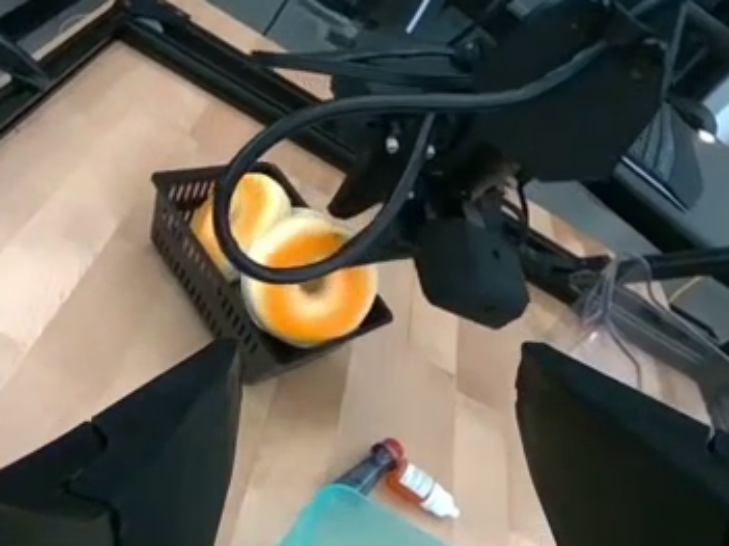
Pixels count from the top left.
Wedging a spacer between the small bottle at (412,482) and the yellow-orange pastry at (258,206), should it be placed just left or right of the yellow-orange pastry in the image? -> Right.
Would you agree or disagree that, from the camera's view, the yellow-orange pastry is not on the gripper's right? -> Agree.
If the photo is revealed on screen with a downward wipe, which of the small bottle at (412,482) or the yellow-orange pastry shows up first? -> The yellow-orange pastry.
